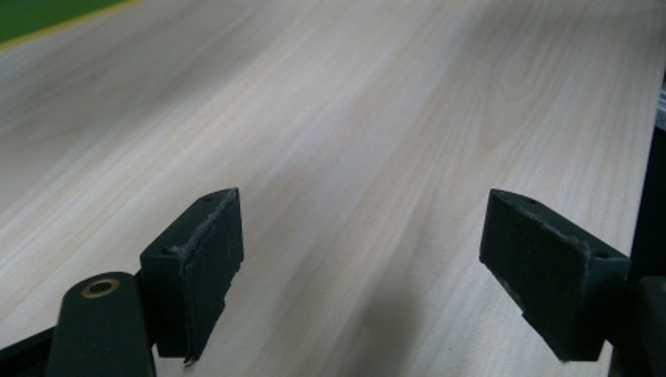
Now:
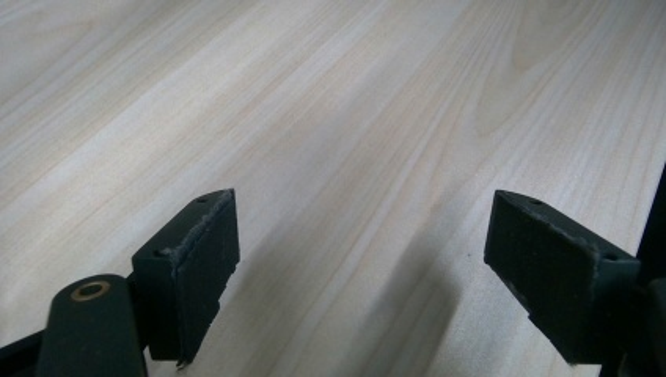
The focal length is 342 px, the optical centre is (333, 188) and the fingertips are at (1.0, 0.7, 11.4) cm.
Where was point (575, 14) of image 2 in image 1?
[536, 89]
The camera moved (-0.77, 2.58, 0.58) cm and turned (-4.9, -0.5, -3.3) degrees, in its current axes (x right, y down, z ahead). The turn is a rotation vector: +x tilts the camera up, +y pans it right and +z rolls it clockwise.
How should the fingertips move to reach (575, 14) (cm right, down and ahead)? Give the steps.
In image 1: (536, 89)
Lens distortion: small
Corrected for the turn = (536, 89) rotated by (4.9, 0.5, 3.3) degrees = (552, 68)
Parallax in y = 68 − 14 = 54 px
Pixels from centre = 68 − 188 = -120 px
Depth = (focal length × move down − pixels from centre × move ahead) ÷ parallax = (342 × 2.58 − (-120) × 0.58) ÷ 54 = (882.36 − (-69.6)) ÷ 54 = 951.96 ÷ 54 = 17.6 cm
Right of the camera ≈ 12.6 cm
Down from the camera ≈ -9.1 cm
Offset = (right, down, depth) − fingertips = (12.6, -9.1, 17.6) − (1.0, 0.7, 11.4) = (11.6, -9.8, 6.2) cm
Between the fingers? no
